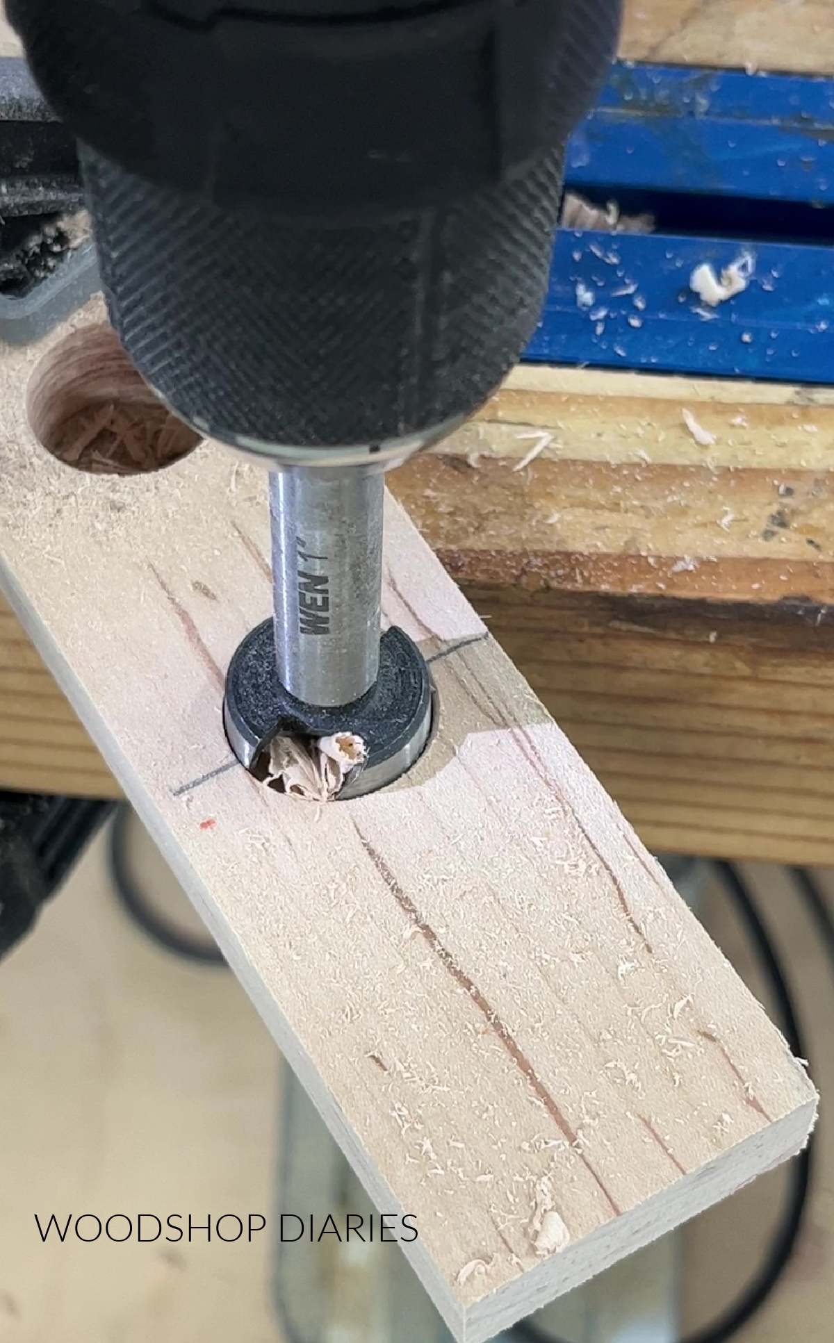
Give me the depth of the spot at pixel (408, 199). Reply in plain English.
The depth at the spot at pixel (408, 199) is 15.8 centimeters.

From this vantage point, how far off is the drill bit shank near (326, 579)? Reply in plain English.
In this image, the depth of the drill bit shank near (326, 579) is roughly 20.9 centimeters.

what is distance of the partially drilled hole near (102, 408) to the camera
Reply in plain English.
The depth of the partially drilled hole near (102, 408) is 28.0 centimeters.

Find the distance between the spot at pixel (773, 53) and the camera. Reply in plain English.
The photo places the spot at pixel (773, 53) at a depth of 31.0 centimeters.

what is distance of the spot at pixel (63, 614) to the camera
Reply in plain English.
The spot at pixel (63, 614) has a depth from the camera of 24.0 centimeters.

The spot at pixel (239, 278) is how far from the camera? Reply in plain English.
From where the picture was taken, the spot at pixel (239, 278) is about 16.6 centimeters away.

